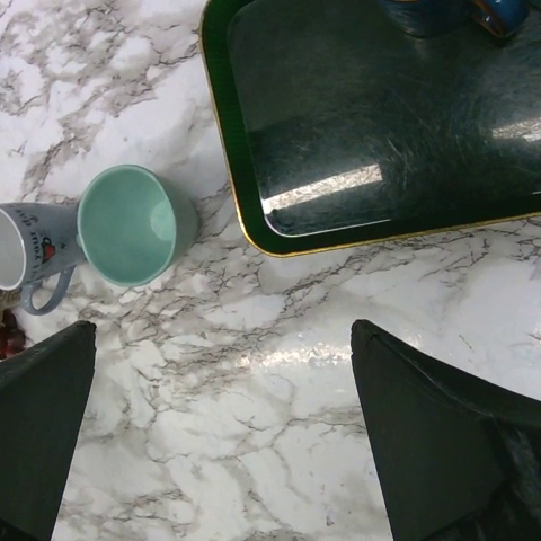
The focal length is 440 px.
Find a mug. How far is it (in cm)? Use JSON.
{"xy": [23, 241], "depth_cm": 33.5}
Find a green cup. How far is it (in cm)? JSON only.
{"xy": [138, 222], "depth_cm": 36.8}
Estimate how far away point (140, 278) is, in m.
0.324
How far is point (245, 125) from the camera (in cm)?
31.7
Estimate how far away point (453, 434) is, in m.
0.078
